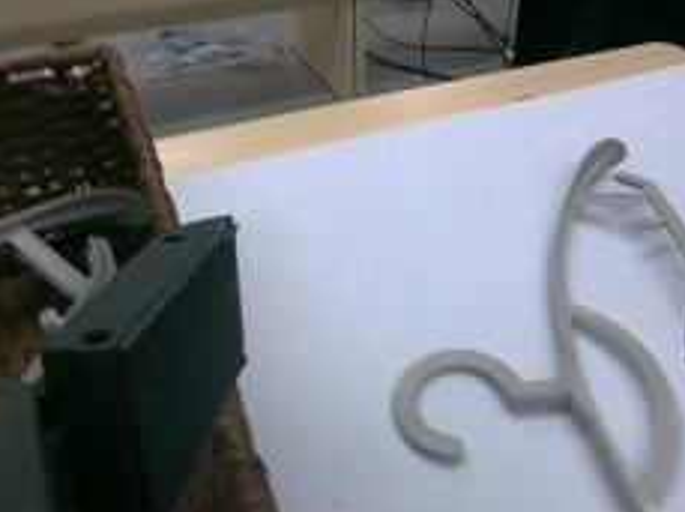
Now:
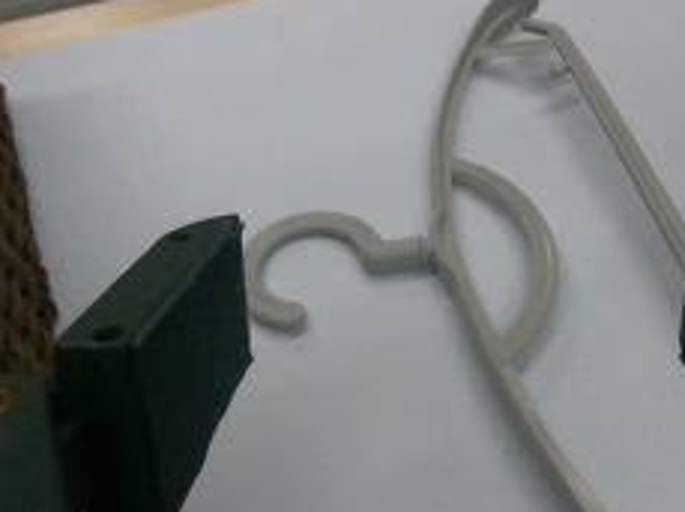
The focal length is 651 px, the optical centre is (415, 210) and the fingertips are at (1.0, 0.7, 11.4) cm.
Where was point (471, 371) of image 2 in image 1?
[614, 509]
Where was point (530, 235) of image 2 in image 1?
[649, 381]
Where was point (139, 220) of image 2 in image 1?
[301, 346]
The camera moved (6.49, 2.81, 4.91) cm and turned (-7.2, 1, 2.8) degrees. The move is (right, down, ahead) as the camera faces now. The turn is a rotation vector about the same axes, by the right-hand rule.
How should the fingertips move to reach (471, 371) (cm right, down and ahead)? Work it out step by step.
Same point in image 1: (614, 509)
Lens distortion: small
Without the rotation = (614, 509) rotated by (7.2, -1, -2.8) degrees = (604, 405)
Shift in x = 604 - 471 = 133 px
Pixels from centre = 604 - 415 = 189 px
Depth = (focal length × move right - pixels from centre × move ahead) / shift = (651 × 6.49 - 189 × 4.91) / 133 = (4224.99 - 927.99) / 133 = 3297 / 133 = 24.8 cm
Right of the camera = (x - centre x) × depth / focal length = (471 - 415) × 24.8 / 651 = 2.1 cm
Down from the camera = (y - centre y) × depth / focal length = (371 - 210) × 24.8 / 651 = 6.1 cm
Offset = (right, down, depth) - fingertips = (2.1, 6.1, 24.8) - (1.0, 0.7, 11.4) = (1.1, 5.4, 13.4) cm
Between the fingers? no
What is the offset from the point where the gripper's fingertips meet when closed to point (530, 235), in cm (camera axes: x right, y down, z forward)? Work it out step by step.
Same point in image 1: (649, 381)
Lens distortion: small
Without the rotation = (649, 381) rotated by (7.2, -1, -2.8) degrees = (637, 284)
Shift in x = 637 - 530 = 107 px
Pixels from centre = 637 - 415 = 222 px
Depth = (focal length × move right - pixels from centre × move ahead) / shift = (651 × 6.49 - 222 × 4.91) / 107 = (4224.99 - 1090.02) / 107 = 3134.97 / 107 = 29.3 cm
Right of the camera = (x - centre x) × depth / focal length = (530 - 415) × 29.3 / 651 = 5.2 cm
Down from the camera = (y - centre y) × depth / focal length = (235 - 210) × 29.3 / 651 = 1.1 cm
Offset = (right, down, depth) - fingertips = (5.2, 1.1, 29.3) - (1.0, 0.7, 11.4) = (4.2, 0.4, 17.9) cm
Between the fingers? no
